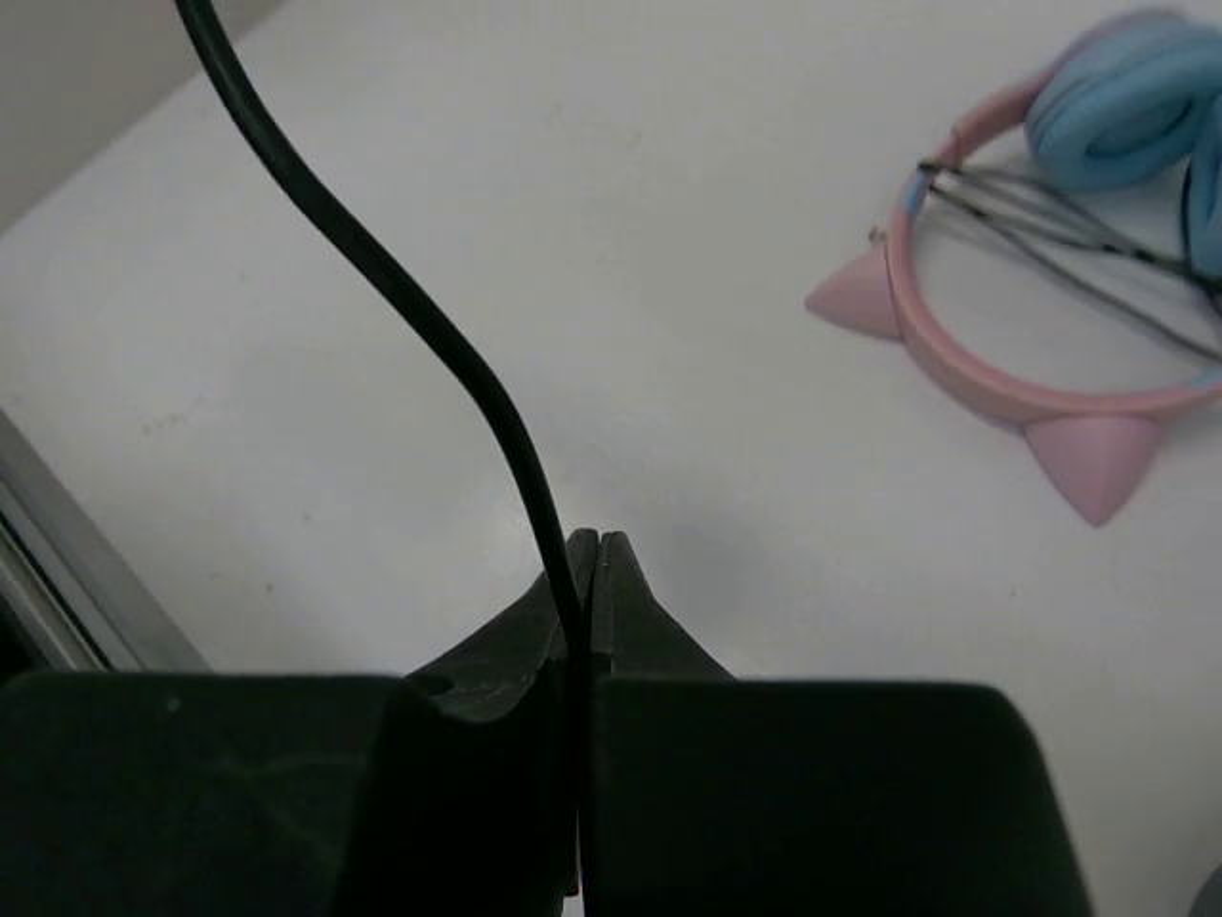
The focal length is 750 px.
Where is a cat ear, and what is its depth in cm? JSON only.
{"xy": [1096, 459], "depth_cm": 31.1}
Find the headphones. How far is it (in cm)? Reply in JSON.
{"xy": [1127, 104], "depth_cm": 33.1}
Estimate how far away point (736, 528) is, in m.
0.346
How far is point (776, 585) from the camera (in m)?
0.331
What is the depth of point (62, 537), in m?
0.424
